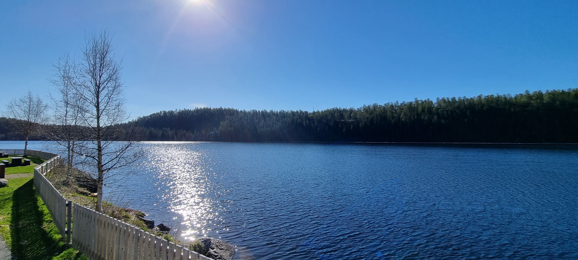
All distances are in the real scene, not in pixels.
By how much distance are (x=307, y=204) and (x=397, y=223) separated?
674 cm

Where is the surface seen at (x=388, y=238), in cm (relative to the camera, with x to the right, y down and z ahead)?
(497, 541, 1439)

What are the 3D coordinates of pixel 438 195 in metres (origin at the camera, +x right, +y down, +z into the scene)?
(12.42, 5.49, 24.03)

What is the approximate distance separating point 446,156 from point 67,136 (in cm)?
6725

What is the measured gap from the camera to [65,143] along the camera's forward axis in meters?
20.8

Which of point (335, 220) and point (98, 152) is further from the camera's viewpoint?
point (335, 220)

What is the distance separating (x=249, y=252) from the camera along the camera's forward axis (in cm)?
1297

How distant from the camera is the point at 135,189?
27.2m

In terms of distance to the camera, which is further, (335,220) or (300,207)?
(300,207)

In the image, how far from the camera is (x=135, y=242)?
6.20 m

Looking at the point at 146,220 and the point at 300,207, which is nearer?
the point at 146,220

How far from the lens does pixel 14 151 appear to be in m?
39.2

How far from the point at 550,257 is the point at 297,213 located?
1256 cm

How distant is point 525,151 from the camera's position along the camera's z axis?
74.7 m

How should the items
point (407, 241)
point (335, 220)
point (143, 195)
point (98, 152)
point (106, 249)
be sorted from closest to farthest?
point (106, 249) → point (98, 152) → point (407, 241) → point (335, 220) → point (143, 195)

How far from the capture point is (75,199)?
46.4ft

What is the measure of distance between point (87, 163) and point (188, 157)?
5866cm

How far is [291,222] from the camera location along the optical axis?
17.0 metres

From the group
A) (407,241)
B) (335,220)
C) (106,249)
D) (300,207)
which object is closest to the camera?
(106,249)

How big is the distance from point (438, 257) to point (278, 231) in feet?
25.2

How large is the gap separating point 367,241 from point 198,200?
570 inches

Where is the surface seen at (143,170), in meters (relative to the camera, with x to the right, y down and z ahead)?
(-21.25, 5.90, 42.09)

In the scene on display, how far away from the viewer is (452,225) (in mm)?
16406
